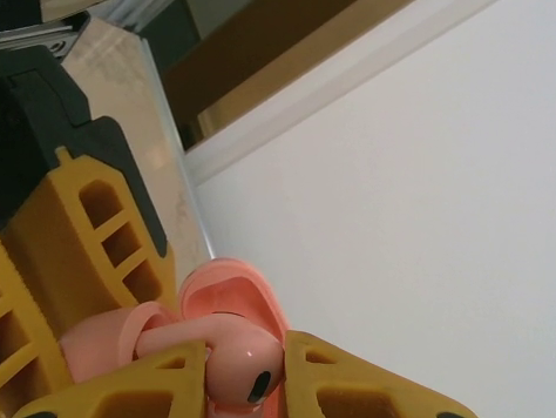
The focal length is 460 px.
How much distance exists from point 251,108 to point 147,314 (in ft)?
2.221

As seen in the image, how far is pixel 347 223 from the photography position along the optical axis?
659mm

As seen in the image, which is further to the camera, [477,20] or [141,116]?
[141,116]

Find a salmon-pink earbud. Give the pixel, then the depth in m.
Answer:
(245,364), 0.084 m

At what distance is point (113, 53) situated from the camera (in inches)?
26.78

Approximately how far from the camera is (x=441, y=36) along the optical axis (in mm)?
604

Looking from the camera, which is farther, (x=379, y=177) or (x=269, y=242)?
(x=269, y=242)

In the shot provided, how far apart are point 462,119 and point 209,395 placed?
0.576 m

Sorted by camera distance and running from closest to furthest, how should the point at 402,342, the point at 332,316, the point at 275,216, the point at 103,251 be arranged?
1. the point at 103,251
2. the point at 402,342
3. the point at 332,316
4. the point at 275,216

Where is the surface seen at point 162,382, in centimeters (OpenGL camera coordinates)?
(-1.8, -2.7, -7.2)

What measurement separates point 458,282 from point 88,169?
1.802 ft

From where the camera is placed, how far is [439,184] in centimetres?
59.6

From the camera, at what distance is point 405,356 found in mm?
611

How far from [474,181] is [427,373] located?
24.5 centimetres

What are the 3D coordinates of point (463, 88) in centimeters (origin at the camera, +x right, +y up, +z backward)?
(23.1, 15.0, -58.7)

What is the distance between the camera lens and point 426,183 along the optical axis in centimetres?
60.5

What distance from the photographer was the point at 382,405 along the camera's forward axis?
0.238 ft

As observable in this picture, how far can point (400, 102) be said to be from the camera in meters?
0.628
